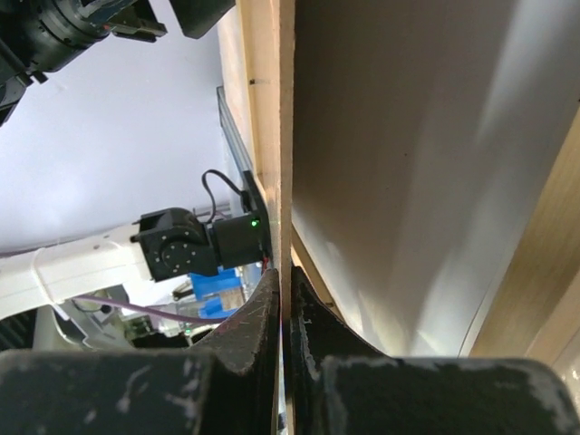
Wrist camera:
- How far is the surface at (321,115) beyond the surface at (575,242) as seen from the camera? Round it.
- Approx. 6 inches.
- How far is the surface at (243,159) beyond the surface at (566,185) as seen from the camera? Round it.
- Approx. 19 inches.
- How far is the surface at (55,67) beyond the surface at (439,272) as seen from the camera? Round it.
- Approx. 8 inches.
